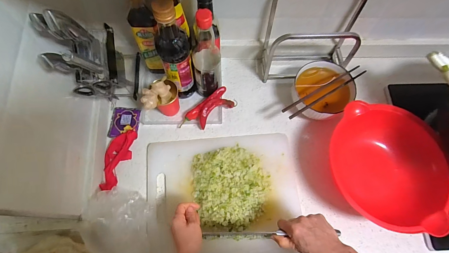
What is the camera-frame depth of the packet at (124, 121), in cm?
63.9
